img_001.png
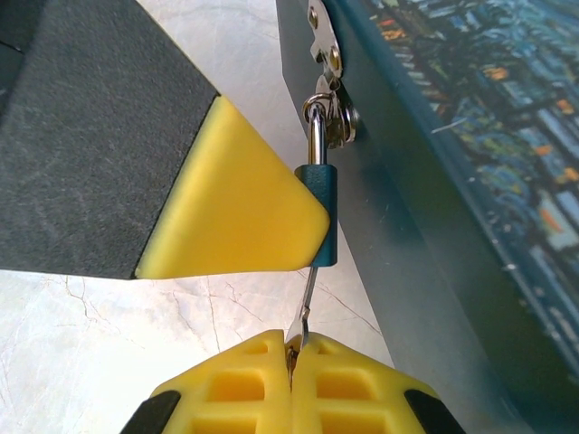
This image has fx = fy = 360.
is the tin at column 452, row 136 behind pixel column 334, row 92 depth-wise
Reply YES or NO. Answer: NO
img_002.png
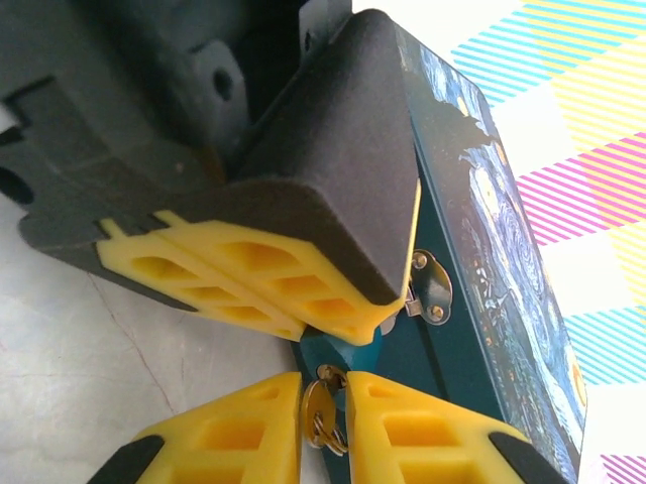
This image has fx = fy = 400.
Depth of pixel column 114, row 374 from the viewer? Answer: 4.6 inches
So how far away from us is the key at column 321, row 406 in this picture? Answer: 3.5 inches
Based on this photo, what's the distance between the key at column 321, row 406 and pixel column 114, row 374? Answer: 2.7 inches
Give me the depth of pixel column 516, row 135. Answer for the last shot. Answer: 18.1 inches
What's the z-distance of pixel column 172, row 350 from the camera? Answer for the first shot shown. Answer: 6.4 inches
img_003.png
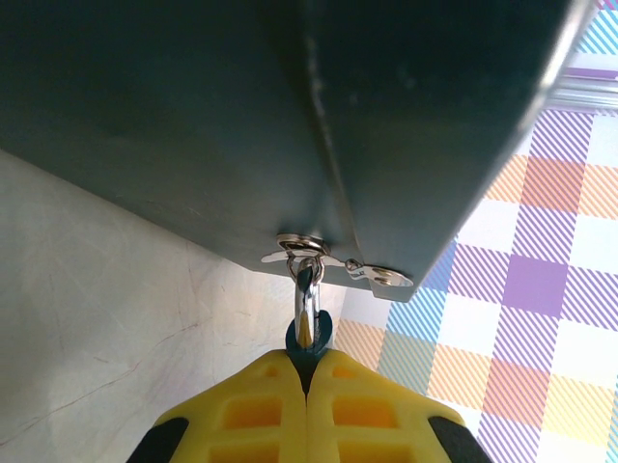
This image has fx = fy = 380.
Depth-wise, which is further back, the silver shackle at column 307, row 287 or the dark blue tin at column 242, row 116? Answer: the silver shackle
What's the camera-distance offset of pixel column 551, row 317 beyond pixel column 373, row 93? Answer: 22.5 inches
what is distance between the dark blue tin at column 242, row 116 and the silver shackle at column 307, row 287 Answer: 2.1 inches
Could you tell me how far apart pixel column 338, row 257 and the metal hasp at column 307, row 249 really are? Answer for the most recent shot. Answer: 0.5 inches
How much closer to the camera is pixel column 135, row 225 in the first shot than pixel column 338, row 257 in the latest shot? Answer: 1.6 inches
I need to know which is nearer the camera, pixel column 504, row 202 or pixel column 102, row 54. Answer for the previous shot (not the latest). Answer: pixel column 102, row 54
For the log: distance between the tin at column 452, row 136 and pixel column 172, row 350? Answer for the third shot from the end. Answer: 6.0 inches
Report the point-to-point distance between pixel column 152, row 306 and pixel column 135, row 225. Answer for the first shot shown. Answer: 5.2 inches
